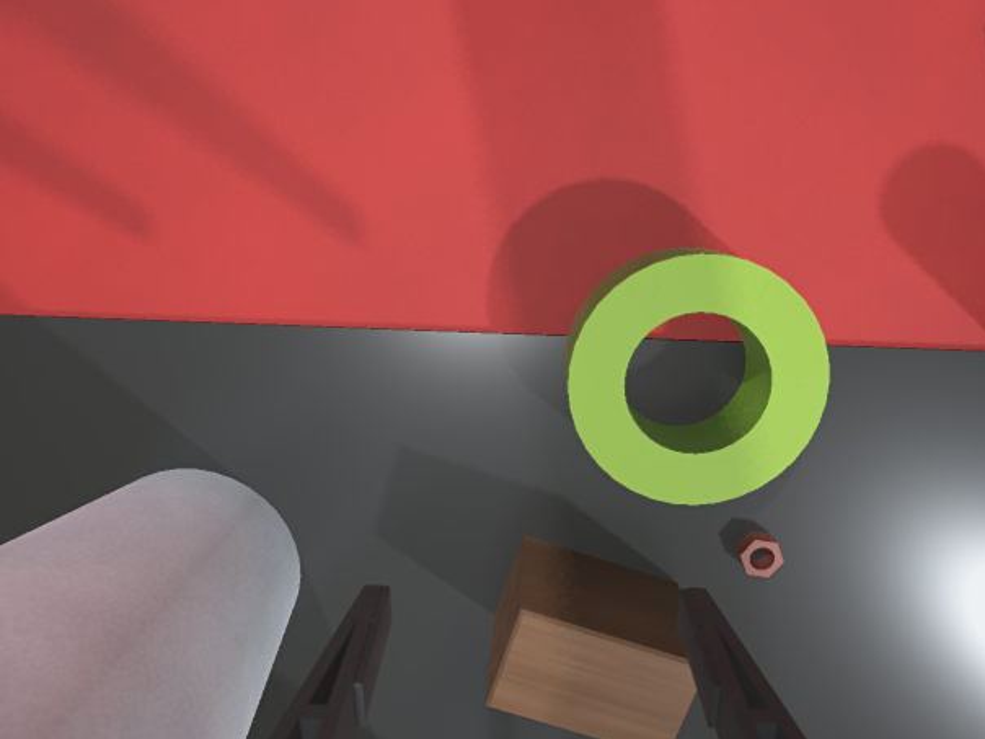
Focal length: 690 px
In the tool frame, the roll of tape at [742, 426] is offset from the fingertips by 4.8 centimeters to the right, 0.5 centimeters up and 5.5 centimeters forward.
I can touch the cup at [145, 614] with my fingertips by moving 6.6 centimeters to the left, 1.0 centimeters down and 1.0 centimeters forward.
The approach-axis offset between the TCP and the nut at [764, 563] is 6.3 centimeters.
Right now, pixel [538, 703] is 5.9 centimeters from the gripper tips.
The fingertips will meet the block at [589, 646] after a gripper-frame move of 1.2 centimeters to the right, 3.6 centimeters down and 3.2 centimeters forward.
Measured from the fingertips, pixel [289, 359] is 9.5 centimeters away.
In this image, the nut at [764, 563] sits on the gripper's right.
